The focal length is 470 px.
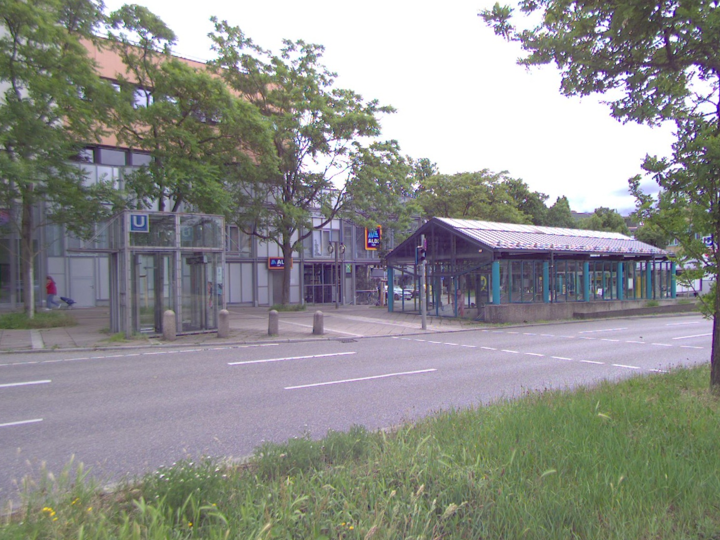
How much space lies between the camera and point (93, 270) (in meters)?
25.4

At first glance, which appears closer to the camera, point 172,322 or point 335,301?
point 172,322

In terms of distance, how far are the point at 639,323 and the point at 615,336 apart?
559 cm

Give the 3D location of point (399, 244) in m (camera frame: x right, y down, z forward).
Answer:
(2.03, -1.25, 24.36)

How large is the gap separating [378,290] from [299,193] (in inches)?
327

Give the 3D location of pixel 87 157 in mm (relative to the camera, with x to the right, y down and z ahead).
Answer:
(-17564, -6993, 31147)

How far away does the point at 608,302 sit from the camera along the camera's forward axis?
80.8 feet

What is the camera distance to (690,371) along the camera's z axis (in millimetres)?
6371

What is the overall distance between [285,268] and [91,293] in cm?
1021

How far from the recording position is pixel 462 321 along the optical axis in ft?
60.7

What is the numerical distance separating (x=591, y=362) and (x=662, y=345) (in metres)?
3.50

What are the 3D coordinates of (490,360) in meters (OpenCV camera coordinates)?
(2.55, 1.69, 9.13)

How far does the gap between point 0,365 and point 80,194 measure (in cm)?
844

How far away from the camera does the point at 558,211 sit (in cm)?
7059

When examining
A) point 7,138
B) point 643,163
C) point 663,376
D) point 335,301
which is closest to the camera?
point 643,163

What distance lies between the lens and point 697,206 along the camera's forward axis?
203 inches

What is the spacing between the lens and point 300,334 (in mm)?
14096

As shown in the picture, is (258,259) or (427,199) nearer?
(258,259)

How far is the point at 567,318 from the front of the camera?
20.5 metres

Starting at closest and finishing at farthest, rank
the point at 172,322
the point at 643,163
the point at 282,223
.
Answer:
the point at 643,163
the point at 172,322
the point at 282,223

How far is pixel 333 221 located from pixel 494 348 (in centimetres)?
2433

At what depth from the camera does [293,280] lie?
32202mm

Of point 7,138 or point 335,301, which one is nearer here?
point 7,138
